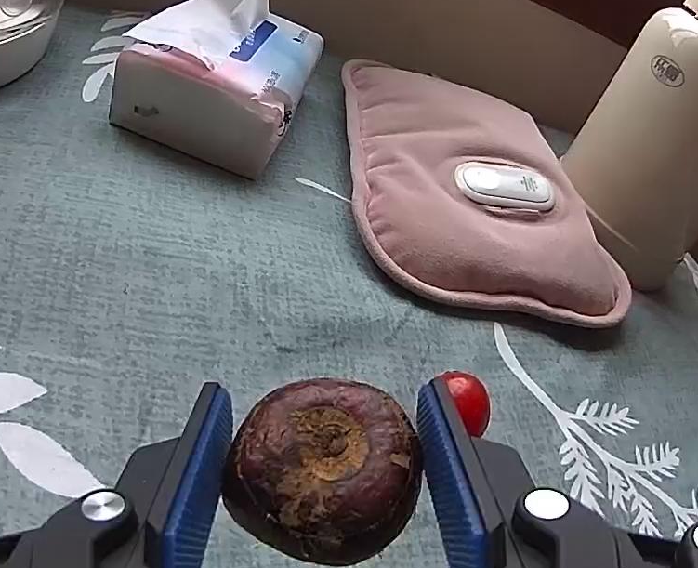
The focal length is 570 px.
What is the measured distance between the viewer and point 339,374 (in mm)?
225

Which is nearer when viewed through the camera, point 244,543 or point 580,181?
point 244,543

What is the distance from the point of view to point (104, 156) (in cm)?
26.0

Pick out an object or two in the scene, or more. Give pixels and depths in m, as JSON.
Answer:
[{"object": "tabletop", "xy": [32, 269], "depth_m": 0.196}, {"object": "dark purple fruit", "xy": [320, 482], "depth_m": 0.099}]

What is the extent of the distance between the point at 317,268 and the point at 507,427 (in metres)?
0.11

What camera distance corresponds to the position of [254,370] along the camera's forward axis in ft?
0.69

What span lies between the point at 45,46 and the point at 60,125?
8.2 centimetres

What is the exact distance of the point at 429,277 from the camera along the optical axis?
271mm

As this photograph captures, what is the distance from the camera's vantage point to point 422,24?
1.615ft

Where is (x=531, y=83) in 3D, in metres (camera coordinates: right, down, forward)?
(0.193, -0.208, 0.555)

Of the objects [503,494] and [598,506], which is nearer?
[503,494]

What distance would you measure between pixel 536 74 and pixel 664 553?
56.5cm

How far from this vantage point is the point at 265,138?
0.916ft

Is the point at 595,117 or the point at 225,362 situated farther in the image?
the point at 595,117

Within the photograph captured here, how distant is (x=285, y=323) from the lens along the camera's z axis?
228 mm

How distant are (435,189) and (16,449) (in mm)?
236

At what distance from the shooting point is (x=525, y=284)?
11.06 inches

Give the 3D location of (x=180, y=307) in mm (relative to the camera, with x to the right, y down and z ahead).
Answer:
(-64, 9, 214)
